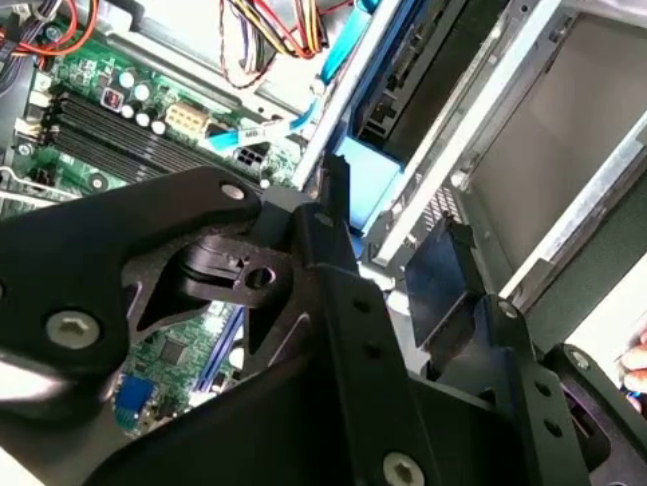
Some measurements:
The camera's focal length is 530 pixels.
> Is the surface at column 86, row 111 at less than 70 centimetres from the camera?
Yes.
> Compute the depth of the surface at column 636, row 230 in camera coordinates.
15 centimetres.
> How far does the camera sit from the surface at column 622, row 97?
19 centimetres.
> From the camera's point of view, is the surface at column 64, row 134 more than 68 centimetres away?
No.
